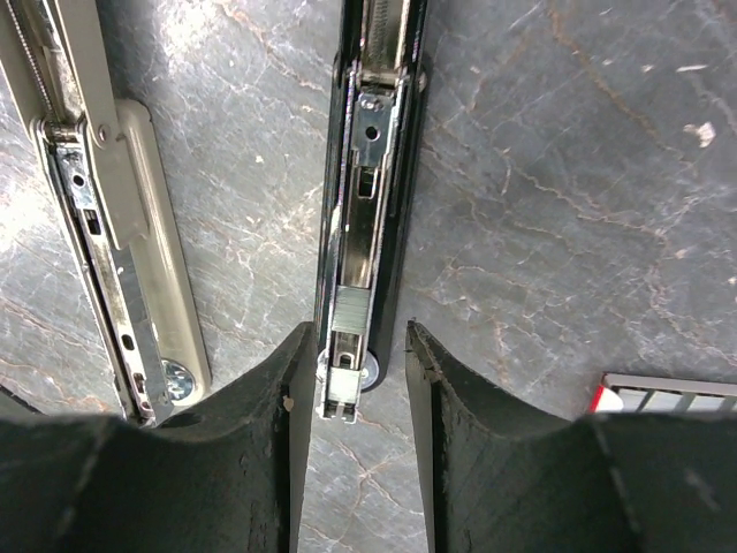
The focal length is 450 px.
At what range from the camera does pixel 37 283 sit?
0.702 feet

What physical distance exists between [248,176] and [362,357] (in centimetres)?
8.3

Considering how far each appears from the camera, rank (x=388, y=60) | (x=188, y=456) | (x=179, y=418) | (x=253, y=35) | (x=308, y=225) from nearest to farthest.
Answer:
(x=188, y=456), (x=179, y=418), (x=388, y=60), (x=253, y=35), (x=308, y=225)

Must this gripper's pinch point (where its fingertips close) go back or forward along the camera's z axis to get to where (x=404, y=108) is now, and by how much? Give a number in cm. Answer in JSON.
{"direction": "back", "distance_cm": 2.0}

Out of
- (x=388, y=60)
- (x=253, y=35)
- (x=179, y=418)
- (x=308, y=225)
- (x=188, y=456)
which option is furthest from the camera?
(x=308, y=225)

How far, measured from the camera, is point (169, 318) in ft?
0.676

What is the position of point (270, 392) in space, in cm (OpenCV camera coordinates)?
(-1.9, 2.3, 9.0)

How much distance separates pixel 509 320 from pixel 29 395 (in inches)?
10.67

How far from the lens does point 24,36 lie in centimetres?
13.7

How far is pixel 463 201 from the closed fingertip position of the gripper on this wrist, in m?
0.065

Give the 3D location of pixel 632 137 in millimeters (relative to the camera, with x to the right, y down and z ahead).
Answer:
(91, -48, 152)

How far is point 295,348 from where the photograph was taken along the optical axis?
0.119 metres

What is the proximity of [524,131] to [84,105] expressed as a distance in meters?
0.144

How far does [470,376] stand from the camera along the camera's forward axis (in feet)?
0.322

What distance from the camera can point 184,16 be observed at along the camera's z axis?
147mm

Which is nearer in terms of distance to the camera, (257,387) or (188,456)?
(188,456)

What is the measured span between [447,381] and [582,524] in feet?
0.174

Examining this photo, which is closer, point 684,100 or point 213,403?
point 213,403

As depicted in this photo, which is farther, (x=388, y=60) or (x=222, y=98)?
(x=222, y=98)

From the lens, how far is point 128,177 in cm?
16.5

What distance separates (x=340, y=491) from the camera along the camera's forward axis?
27.6cm

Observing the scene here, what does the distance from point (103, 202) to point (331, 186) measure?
0.257 feet

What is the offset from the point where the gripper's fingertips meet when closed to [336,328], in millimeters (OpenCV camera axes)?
(-9, 1, 19)

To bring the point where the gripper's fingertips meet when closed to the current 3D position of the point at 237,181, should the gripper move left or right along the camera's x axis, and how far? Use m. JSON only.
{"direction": "left", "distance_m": 0.048}

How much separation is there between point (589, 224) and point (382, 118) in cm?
9.2

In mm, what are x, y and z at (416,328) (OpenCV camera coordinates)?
(15, 16, 138)

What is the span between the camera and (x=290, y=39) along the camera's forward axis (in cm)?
14.8
